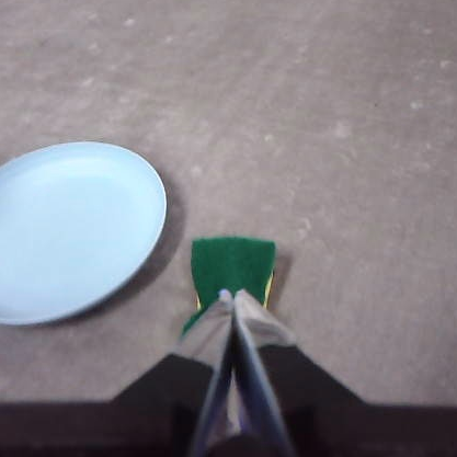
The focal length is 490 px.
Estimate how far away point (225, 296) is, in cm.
13.1
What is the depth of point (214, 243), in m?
0.387
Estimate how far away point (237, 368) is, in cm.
11.7
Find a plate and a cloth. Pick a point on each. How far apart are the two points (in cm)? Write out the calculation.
Plate: pixel (50, 230), depth ≈ 45.0 cm
Cloth: pixel (232, 265), depth ≈ 37.6 cm
Gap in the image plane ≈ 16.7 cm
Depth gap = 45.0 − 37.6 = 7.4 cm
Straight-line distance = √(gap in the image plane² + depth gap²) = √(16.7² + 7.4²) = 18.3 cm
